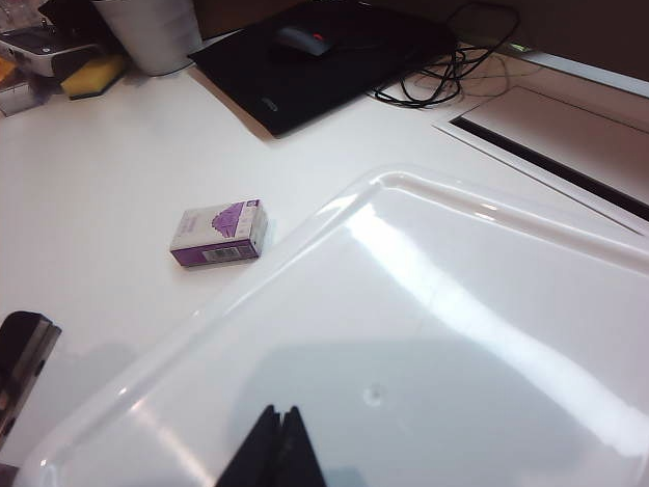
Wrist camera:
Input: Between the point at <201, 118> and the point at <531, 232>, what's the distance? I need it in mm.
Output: 462 mm.
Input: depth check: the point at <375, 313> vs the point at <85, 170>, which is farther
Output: The point at <85, 170>.
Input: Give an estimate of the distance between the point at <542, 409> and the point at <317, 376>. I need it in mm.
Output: 135 mm.
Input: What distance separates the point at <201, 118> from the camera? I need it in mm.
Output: 647 mm.
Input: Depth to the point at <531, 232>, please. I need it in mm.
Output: 363 mm.
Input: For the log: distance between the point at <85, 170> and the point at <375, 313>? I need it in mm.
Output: 464 mm.
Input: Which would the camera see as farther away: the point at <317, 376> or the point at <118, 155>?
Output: The point at <118, 155>.
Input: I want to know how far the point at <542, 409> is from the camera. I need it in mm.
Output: 263 mm.
